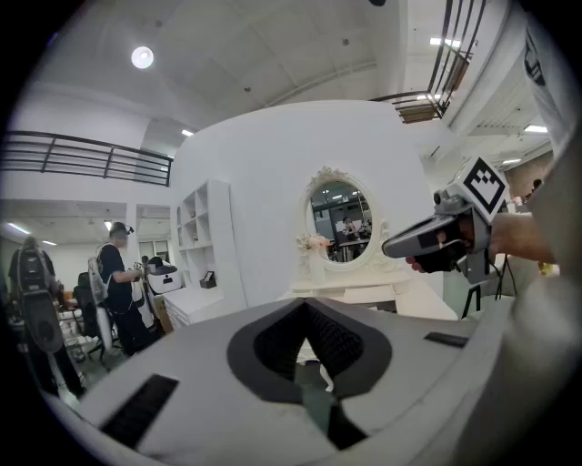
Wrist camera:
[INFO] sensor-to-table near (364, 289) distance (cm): 65
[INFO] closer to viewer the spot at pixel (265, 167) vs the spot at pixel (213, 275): spot at pixel (265, 167)
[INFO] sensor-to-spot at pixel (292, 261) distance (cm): 105
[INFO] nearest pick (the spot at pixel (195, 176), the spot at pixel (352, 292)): spot at pixel (352, 292)
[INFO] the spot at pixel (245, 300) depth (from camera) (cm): 130
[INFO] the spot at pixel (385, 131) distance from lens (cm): 72
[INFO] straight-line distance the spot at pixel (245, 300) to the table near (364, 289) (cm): 119
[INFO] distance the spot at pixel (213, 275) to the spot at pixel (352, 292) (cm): 159
